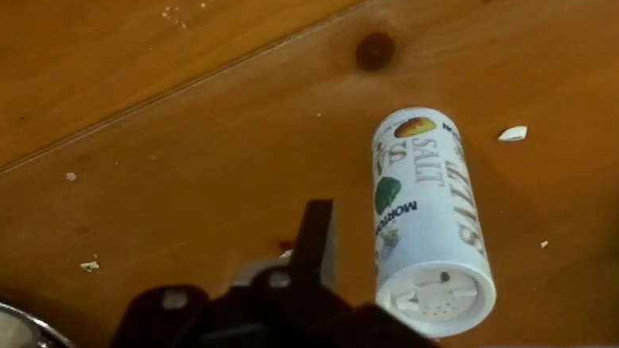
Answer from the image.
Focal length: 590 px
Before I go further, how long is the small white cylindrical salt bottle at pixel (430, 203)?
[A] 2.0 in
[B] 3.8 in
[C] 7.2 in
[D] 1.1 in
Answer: B
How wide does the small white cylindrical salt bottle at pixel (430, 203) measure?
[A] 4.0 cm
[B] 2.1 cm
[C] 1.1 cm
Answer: A
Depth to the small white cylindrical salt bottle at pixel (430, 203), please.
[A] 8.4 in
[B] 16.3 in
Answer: A
